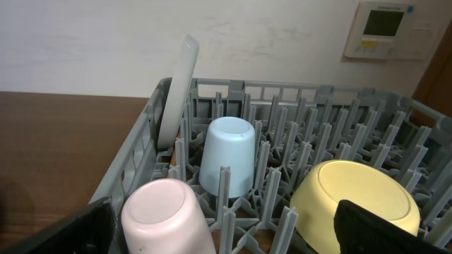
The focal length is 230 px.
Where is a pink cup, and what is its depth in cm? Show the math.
Pixel: (165, 228)
Endpoints: (121, 216), (203, 216)
Size in the image = 203 - 121 = 82 px
Physical size ≈ 6.2 cm
Depth = focal length × physical size / size in the image = 230 × 6.2 / 82 = 17.4 cm
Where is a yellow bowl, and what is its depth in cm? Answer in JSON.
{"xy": [340, 180], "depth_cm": 23.1}
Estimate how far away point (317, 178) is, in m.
0.232
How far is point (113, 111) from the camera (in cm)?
53.8
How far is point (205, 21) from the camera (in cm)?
54.5
